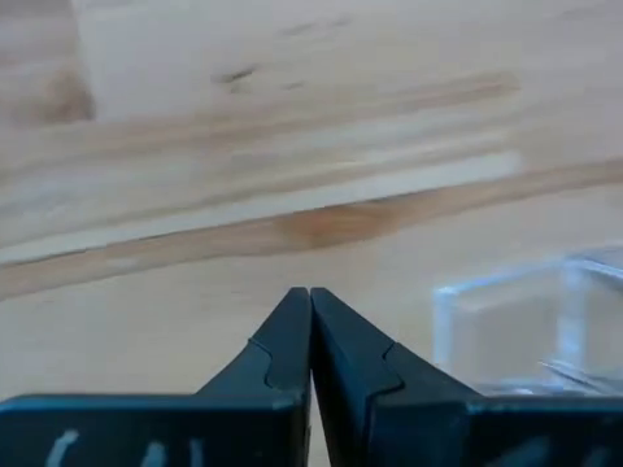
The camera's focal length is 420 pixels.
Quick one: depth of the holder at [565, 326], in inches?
Depth: 7.5 inches.
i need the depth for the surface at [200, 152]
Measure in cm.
The depth is 15.1 centimeters.
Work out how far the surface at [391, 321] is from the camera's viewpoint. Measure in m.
About 0.177 meters.
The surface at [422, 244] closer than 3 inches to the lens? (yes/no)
no
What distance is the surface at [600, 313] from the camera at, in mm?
Close to 193 millimeters.
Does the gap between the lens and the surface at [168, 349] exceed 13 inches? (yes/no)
no
